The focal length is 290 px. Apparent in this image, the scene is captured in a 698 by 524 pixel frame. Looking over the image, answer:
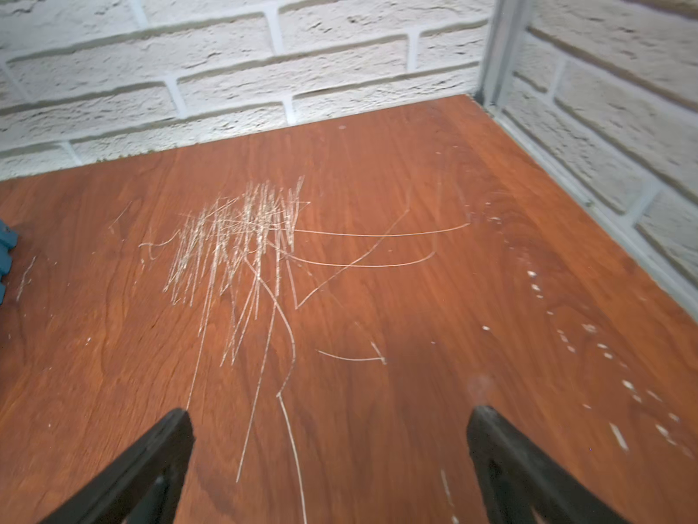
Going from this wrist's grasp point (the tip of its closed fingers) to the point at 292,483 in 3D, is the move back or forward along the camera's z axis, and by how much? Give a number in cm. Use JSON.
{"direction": "forward", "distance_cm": 6.2}

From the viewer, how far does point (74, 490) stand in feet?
0.525

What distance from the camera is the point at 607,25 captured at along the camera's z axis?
259mm

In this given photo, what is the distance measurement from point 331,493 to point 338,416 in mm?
34

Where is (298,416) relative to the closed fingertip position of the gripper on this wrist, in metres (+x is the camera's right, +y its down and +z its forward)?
(-0.026, 0.038, 0.082)

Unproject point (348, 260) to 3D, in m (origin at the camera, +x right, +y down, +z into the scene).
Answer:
(-0.002, -0.001, 0.248)

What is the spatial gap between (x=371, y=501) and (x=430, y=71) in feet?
1.497

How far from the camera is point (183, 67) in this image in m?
0.351

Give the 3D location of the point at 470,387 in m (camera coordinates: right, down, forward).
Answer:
(0.073, 0.070, 0.182)

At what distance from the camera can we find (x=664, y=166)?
23.7 centimetres

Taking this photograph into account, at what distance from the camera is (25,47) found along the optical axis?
12.07 inches

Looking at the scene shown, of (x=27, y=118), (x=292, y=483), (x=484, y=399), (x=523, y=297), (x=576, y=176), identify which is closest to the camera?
(x=292, y=483)

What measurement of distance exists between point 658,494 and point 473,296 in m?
0.120

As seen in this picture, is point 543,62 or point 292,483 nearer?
point 292,483

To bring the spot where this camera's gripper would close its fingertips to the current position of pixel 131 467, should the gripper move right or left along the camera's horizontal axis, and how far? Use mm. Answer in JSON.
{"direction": "left", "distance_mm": 45}

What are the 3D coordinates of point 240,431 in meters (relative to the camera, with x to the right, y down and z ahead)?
(-0.066, 0.094, 0.174)

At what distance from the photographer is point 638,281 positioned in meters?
0.224

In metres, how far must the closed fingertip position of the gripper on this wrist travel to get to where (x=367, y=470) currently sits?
0.085

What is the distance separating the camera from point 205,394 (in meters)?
0.188

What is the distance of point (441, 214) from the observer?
0.902 feet

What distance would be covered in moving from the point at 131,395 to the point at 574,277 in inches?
12.74

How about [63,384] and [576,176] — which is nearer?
[63,384]

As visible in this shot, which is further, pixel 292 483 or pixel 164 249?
pixel 164 249

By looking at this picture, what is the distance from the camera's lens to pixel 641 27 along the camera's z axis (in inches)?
9.30

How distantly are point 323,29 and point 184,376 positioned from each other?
38.2 centimetres

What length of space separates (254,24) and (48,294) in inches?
13.34

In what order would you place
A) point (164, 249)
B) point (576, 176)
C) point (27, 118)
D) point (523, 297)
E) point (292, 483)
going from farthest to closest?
point (27, 118)
point (576, 176)
point (164, 249)
point (523, 297)
point (292, 483)
